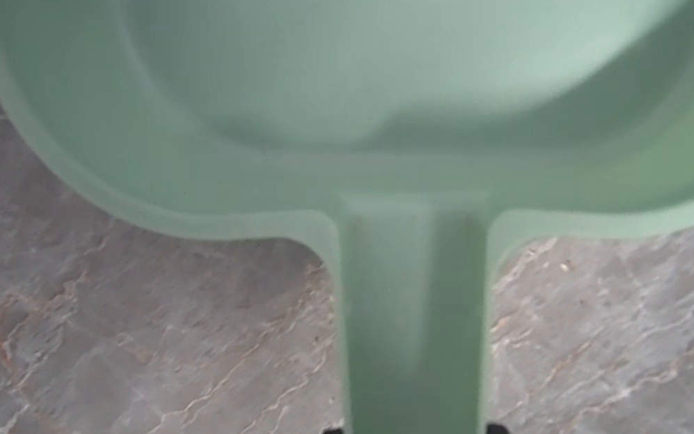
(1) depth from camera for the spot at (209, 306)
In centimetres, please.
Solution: 13.6 centimetres
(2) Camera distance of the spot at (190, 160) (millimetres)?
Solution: 105 millimetres
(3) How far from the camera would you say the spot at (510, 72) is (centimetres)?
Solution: 9.7 centimetres
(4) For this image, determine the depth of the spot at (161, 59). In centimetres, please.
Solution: 10.7 centimetres
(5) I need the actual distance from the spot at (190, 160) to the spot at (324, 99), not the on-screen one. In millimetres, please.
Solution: 31 millimetres
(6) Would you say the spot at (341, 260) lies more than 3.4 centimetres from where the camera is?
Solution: yes
